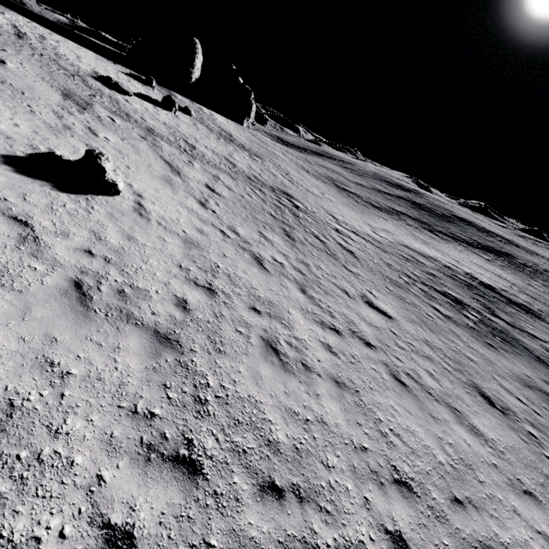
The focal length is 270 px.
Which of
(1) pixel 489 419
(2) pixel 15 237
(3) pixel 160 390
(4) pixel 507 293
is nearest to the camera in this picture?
(3) pixel 160 390

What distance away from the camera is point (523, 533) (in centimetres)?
556

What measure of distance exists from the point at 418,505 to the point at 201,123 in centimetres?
3406

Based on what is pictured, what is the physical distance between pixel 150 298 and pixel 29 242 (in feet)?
8.27

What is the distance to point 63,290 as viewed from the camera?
5.00 metres

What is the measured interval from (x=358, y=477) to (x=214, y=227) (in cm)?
868

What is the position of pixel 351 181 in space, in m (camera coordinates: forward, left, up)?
(50.75, -14.19, 17.21)

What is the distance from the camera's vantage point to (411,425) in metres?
6.68

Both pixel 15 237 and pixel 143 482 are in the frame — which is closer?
pixel 143 482

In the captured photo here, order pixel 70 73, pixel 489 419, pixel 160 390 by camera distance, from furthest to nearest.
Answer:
pixel 70 73 > pixel 489 419 > pixel 160 390

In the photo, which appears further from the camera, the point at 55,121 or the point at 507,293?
the point at 507,293

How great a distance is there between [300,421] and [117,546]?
127 inches

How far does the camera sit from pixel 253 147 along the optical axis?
36.3 metres

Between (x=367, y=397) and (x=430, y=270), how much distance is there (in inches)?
706

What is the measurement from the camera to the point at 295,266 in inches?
446

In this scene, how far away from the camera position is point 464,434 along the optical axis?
24.0ft

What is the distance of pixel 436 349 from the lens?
35.7ft

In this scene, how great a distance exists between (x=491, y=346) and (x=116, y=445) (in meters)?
16.2

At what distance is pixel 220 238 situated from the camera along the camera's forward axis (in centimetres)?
999

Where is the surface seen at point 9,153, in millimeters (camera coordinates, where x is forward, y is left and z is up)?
(7480, 7212, 3284)

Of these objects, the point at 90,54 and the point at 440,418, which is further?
the point at 90,54

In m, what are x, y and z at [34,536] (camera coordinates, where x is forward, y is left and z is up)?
(2.69, 2.35, -2.57)

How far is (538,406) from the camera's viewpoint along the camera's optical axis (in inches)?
412
